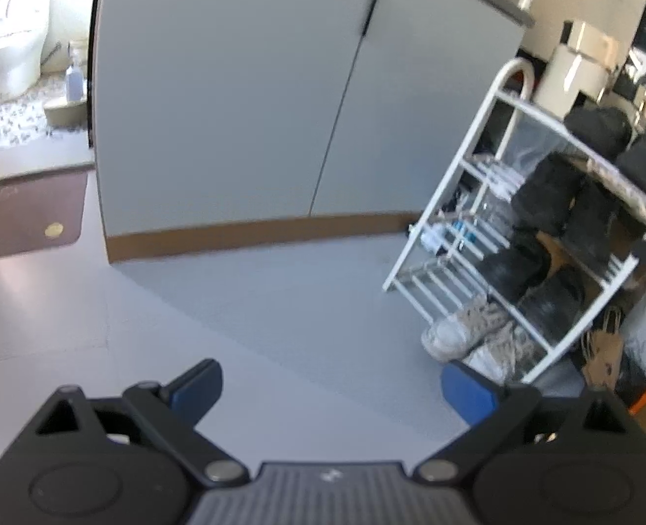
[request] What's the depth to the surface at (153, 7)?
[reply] 0.424 metres from the camera.
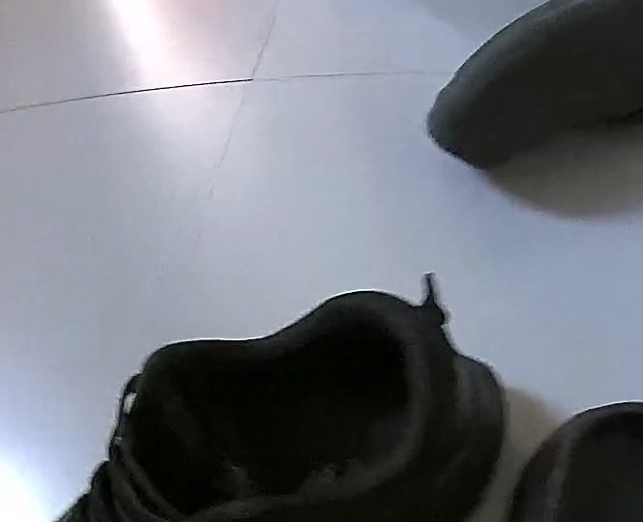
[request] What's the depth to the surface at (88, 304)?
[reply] 0.460 metres from the camera.
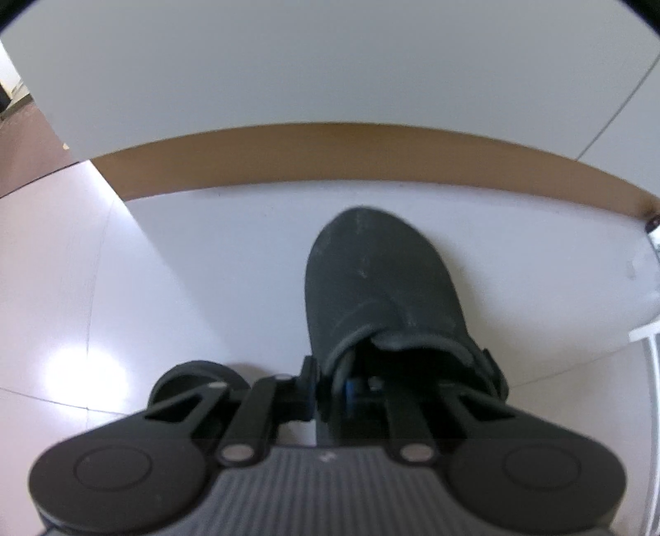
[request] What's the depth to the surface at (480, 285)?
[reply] 0.275 metres from the camera.
